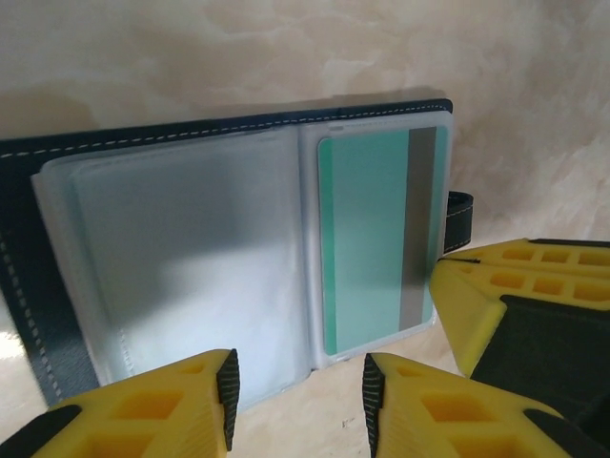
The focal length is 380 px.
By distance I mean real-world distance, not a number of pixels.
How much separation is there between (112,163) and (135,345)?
0.050 meters

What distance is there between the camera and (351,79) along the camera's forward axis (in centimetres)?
12.9

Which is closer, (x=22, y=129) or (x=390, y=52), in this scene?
(x=22, y=129)

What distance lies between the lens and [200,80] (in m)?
0.103

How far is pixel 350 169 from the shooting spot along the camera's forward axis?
0.126 m

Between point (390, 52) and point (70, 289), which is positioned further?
point (390, 52)

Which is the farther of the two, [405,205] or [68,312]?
[405,205]

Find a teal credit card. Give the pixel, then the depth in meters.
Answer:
[367,252], 0.142 meters

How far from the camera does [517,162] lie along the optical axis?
201mm

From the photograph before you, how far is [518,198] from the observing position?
0.697 ft

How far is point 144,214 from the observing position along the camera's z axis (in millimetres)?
94

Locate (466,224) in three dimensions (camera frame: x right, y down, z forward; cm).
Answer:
(7.5, -0.3, 16.7)

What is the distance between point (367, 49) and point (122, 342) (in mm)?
121

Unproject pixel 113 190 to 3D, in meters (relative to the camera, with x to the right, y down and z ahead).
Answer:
(-0.044, -0.010, 0.089)

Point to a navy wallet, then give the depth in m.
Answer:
[57,316], 0.094 m

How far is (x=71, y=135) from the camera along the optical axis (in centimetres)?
9.0

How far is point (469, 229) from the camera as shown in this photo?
0.170m

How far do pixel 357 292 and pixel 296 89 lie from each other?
78mm

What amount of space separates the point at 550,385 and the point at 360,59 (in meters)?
0.120
